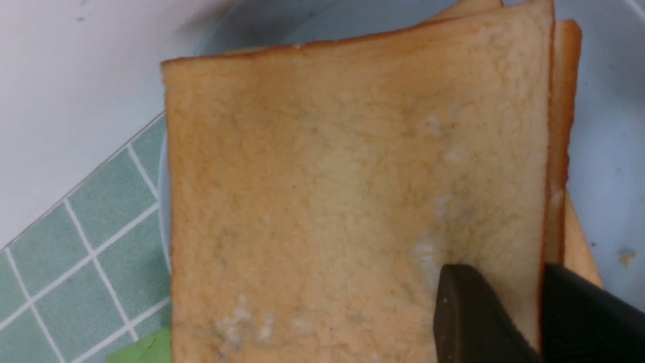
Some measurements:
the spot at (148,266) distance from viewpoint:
22 cm
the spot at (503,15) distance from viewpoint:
11 cm
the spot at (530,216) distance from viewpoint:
11 cm
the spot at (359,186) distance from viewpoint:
13 cm
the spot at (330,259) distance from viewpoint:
13 cm
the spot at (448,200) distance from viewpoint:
12 cm
